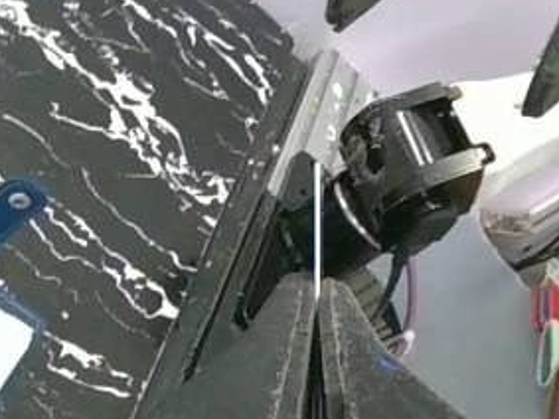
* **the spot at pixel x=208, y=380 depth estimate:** 9.3 centimeters
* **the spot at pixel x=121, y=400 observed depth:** 38.2 centimeters
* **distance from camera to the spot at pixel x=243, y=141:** 58.2 centimeters
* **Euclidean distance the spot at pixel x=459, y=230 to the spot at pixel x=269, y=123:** 25.2 centimeters
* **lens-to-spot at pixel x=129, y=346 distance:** 40.3 centimeters
